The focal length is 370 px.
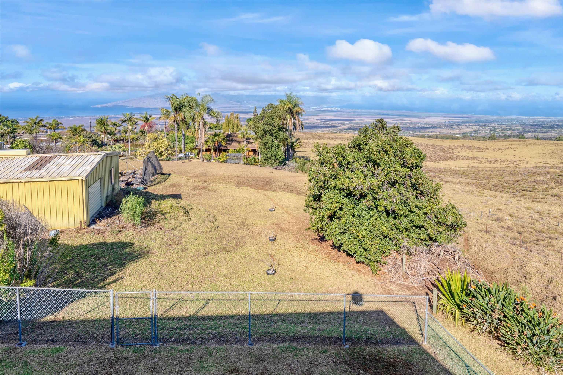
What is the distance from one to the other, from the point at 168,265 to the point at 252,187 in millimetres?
18756

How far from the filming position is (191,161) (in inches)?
1881

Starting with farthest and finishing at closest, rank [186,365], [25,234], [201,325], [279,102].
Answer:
[279,102]
[25,234]
[201,325]
[186,365]

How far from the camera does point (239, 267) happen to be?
15547 mm

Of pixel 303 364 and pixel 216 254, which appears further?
pixel 216 254

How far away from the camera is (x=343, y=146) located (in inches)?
730

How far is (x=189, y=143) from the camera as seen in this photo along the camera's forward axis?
2482 inches

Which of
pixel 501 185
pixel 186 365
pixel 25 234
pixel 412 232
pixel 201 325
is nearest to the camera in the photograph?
pixel 186 365

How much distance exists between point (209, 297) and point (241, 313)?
148 centimetres

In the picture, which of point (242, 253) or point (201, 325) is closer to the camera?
point (201, 325)

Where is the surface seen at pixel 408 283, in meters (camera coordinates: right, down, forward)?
(5.16, 3.89, 14.91)

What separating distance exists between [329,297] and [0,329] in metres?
9.97

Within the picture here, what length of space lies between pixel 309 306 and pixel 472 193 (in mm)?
29028

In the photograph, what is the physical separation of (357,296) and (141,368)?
7.77 metres

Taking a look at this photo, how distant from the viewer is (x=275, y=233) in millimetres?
20547

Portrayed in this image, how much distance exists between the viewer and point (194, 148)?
57250 mm

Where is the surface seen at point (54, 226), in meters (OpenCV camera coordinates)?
(-10.62, 1.82, 17.23)

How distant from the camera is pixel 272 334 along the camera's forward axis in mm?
10523

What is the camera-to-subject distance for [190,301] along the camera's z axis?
1220 cm

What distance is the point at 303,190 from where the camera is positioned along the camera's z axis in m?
32.3

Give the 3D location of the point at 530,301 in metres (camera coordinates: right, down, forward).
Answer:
(9.16, 4.20, 13.52)

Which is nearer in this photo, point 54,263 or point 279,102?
point 54,263

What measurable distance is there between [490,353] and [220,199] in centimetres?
2052
